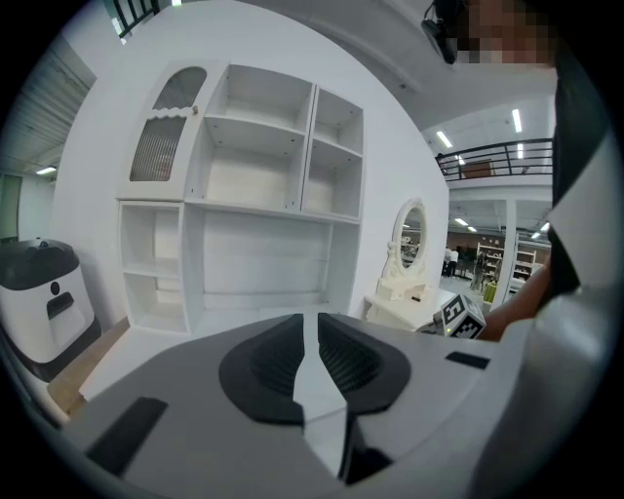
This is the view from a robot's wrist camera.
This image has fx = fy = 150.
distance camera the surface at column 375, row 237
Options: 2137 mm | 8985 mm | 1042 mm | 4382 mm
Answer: 1042 mm
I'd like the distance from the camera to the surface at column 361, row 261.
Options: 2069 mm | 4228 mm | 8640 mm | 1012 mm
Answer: 1012 mm
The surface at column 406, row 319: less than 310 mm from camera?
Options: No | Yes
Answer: No
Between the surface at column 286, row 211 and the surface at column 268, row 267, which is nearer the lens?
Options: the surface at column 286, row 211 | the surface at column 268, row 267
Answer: the surface at column 286, row 211
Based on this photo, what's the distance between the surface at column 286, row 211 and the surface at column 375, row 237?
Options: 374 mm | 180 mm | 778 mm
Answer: 778 mm
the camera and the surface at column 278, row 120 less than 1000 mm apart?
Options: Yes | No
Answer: Yes
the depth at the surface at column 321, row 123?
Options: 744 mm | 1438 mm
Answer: 744 mm
